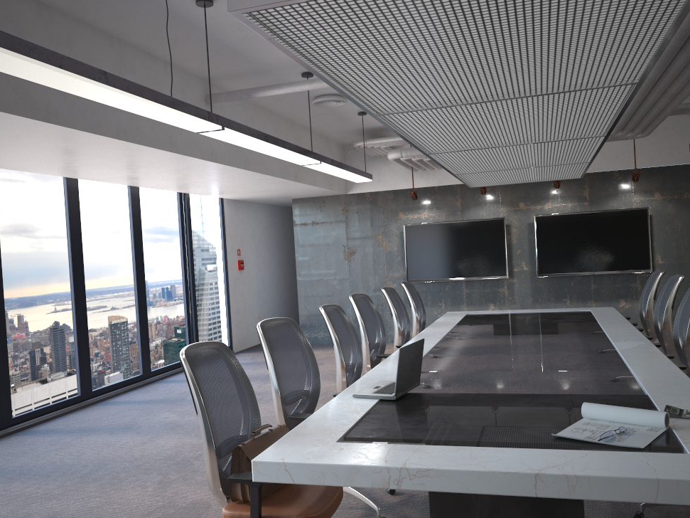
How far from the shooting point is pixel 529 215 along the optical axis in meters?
9.80

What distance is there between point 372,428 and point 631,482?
114cm

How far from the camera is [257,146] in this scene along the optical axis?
5111 mm

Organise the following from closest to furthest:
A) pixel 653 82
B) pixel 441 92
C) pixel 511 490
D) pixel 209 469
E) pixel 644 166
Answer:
pixel 511 490
pixel 209 469
pixel 441 92
pixel 653 82
pixel 644 166

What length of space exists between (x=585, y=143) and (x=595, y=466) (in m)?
3.44

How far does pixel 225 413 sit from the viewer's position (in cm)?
290

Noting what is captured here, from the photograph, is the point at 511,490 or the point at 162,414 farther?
the point at 162,414

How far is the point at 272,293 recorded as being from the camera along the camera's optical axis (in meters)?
12.1

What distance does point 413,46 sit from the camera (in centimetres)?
237

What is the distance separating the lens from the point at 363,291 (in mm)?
10637

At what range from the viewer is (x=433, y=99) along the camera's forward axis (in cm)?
324

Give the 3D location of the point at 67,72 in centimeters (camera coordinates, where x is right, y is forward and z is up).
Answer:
(-128, 294, 86)

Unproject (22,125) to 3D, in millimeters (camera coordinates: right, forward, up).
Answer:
(-2175, 4274, 898)

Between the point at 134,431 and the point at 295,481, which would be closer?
the point at 295,481

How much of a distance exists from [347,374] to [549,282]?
19.7ft

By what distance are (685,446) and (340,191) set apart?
828cm

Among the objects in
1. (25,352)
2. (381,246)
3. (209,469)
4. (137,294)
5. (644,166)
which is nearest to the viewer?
(209,469)

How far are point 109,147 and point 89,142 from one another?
0.26m

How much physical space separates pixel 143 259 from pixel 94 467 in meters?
3.88

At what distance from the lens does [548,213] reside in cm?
971

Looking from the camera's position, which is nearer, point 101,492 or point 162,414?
point 101,492

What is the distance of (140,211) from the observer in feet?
27.5

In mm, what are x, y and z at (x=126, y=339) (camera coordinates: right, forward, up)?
(-2761, 7967, -1009)
